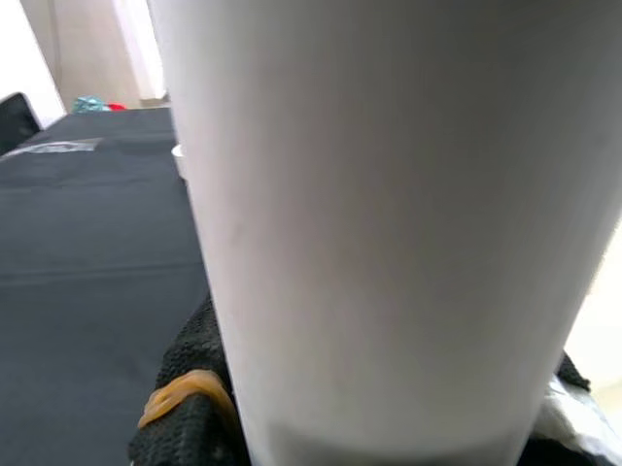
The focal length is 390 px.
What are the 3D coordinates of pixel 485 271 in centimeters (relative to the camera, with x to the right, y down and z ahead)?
(2.0, 0.5, 4.5)

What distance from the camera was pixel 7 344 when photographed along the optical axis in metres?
0.27

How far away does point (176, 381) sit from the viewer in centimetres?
6.0

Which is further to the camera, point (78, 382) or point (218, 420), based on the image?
point (78, 382)

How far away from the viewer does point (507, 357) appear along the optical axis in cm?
5.3

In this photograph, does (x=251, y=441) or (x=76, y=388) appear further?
(x=76, y=388)

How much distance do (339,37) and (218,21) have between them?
0.039 ft

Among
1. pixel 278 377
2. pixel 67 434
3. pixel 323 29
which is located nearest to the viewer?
pixel 323 29

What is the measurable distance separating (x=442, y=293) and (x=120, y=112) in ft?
2.85

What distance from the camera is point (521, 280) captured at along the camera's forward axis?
0.05 metres

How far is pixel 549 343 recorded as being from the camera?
5.5 cm

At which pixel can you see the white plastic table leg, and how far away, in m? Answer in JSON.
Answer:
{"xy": [390, 223], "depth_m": 0.042}

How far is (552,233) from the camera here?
0.04 meters

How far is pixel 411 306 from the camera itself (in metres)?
0.05

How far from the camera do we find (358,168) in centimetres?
4.0

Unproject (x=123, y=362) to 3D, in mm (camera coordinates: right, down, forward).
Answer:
(-121, 84, 247)

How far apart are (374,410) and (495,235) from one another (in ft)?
0.10
